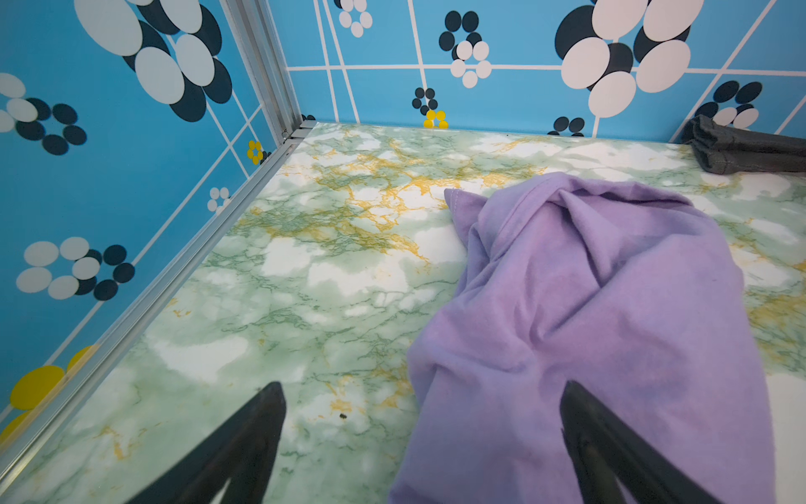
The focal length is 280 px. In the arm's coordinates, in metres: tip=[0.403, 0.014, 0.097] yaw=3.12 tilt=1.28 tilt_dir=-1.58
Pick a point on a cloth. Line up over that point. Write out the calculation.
Cloth: at (588, 326)
Going straight down, the gripper lands at: (419, 436)
Error right in the image ~ 0.087 m
Error up in the image ~ 0.040 m
Image right, in the arm's axes = (cos(yaw), sin(yaw)) = (cos(3.12), sin(3.12)) = (-1.000, 0.022)
Image up, in the arm's axes = (-sin(yaw), cos(yaw)) = (-0.022, -1.000)
Move = error right * image right + error up * image up = 0.087 * (-1.000, 0.022) + 0.040 * (-0.022, -1.000) = (-0.088, -0.038) m
Target = tip + move = (0.403, 0.014) + (-0.088, -0.038) = (0.315, -0.024) m
Distance to move = sqrt((-0.088)**2 + (-0.038)**2) = 0.096 m
Lined up before moving (within 0.02 m)? 0.096 >= 0.02, so no
